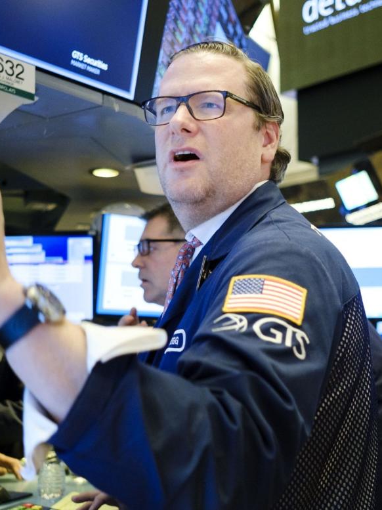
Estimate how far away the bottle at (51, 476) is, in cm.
215.0
